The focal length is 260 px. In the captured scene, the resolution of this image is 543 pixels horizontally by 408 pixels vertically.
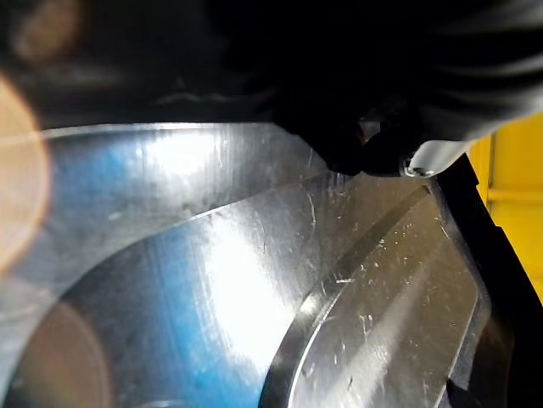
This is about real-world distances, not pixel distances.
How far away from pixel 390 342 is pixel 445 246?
83mm

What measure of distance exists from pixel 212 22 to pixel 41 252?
0.295ft

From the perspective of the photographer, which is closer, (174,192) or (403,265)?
(174,192)

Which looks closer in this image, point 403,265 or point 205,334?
point 205,334

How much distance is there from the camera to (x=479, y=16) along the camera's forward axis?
0.07 meters

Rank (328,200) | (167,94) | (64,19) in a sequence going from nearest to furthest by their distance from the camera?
(64,19)
(167,94)
(328,200)

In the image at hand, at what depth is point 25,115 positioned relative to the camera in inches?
2.94

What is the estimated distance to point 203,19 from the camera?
0.08 m

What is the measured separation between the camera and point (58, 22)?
0.07m

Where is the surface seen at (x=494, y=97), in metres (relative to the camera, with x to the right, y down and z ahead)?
(0.074, -0.039, 0.087)

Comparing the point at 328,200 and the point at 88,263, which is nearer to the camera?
the point at 88,263

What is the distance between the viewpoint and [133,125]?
0.09m

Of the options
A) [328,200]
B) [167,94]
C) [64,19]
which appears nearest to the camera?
[64,19]

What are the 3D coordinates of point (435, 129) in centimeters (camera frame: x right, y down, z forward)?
(6.6, -3.4, 10.8)

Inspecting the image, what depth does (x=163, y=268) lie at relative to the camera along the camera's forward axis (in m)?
0.10

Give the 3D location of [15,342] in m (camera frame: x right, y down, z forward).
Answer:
(-0.073, 0.037, 0.069)

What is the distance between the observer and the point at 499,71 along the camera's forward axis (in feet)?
0.26

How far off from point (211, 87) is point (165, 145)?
0.095 feet

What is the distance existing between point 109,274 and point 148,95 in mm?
64

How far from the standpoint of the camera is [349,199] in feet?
0.51

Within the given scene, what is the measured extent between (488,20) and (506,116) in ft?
0.13

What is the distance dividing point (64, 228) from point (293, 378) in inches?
4.05

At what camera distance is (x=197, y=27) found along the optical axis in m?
0.08
